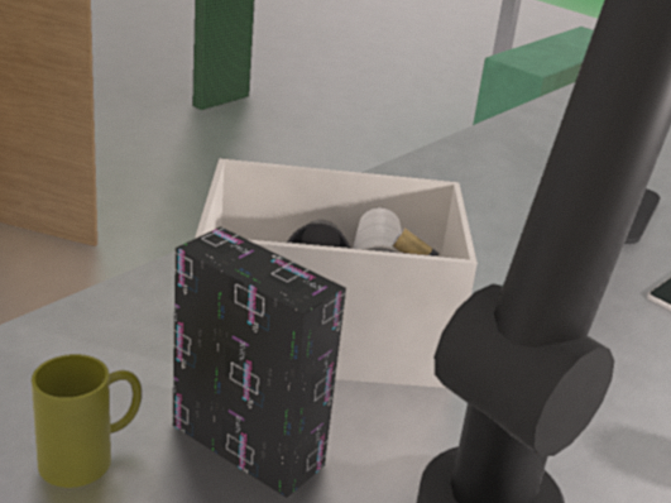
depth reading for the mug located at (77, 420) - 0.86 metres
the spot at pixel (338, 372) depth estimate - 1.07 metres
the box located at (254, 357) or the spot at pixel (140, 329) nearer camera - the box located at (254, 357)
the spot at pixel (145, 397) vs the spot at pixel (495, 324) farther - the spot at pixel (145, 397)
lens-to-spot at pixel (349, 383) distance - 1.07 metres
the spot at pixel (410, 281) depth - 1.01 metres
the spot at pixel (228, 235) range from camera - 0.90 metres
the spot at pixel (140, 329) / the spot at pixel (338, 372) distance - 0.24 metres
